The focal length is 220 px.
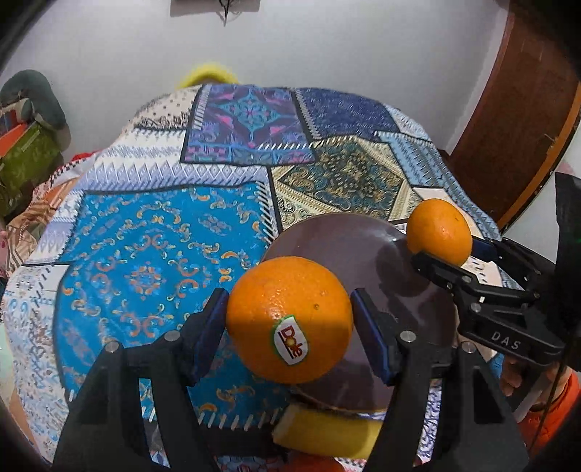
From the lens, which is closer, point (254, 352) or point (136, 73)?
point (254, 352)

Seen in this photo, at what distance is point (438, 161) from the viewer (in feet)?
1.301

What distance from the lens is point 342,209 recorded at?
0.264 m

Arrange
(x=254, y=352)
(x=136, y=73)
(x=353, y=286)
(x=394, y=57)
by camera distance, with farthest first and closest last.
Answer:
(x=394, y=57) > (x=136, y=73) > (x=353, y=286) > (x=254, y=352)

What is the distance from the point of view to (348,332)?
97mm

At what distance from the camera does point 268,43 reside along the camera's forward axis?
77.6 cm

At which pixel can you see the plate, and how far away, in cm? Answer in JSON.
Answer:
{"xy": [364, 255], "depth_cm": 21.8}

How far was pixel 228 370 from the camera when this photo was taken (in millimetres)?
136

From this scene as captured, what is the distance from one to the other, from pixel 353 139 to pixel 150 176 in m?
0.313

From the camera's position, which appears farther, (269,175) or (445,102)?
(445,102)

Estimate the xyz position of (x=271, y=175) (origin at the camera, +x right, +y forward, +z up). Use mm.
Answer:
(-27, 298, 80)

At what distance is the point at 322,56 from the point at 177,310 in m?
1.260

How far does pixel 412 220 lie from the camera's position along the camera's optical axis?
15.8 cm

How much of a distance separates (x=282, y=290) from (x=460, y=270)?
4.53 inches

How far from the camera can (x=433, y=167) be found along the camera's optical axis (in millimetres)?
373

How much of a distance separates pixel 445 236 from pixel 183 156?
311 millimetres

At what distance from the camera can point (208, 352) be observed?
0.075 meters

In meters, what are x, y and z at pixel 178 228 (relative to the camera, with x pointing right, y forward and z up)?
(-0.117, 0.211, 0.006)
